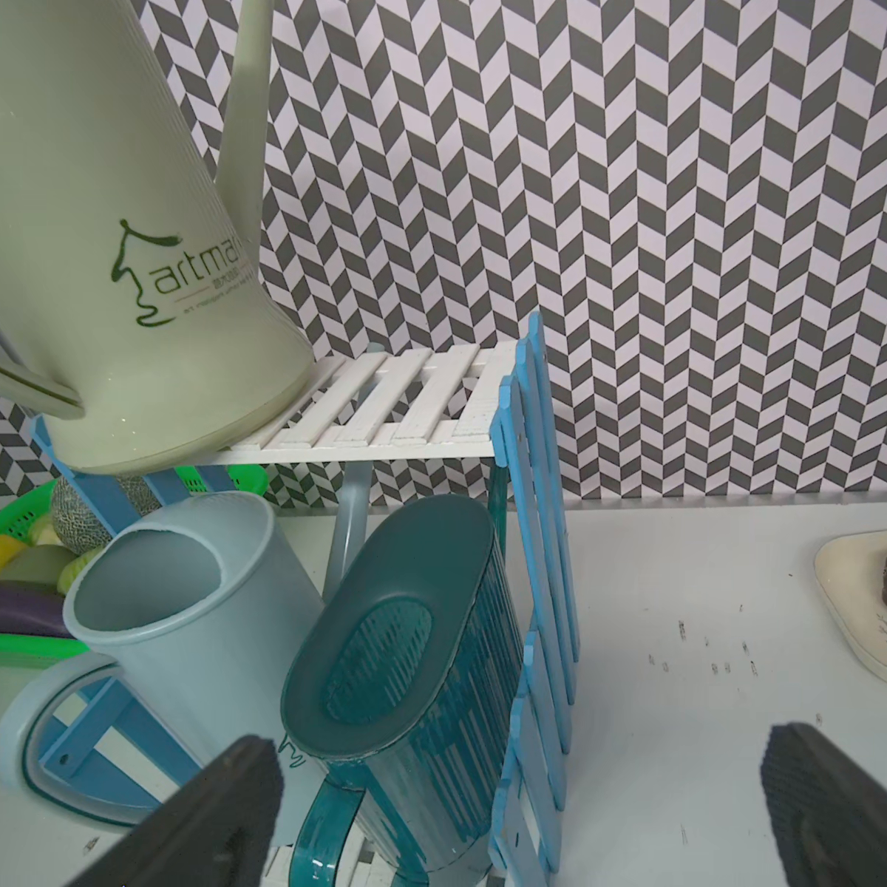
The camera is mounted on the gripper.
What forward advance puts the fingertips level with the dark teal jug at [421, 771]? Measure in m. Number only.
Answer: 0.082
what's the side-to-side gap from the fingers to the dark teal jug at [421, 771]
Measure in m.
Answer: left by 0.024
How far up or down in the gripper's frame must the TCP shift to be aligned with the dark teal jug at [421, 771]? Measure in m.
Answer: down by 0.137
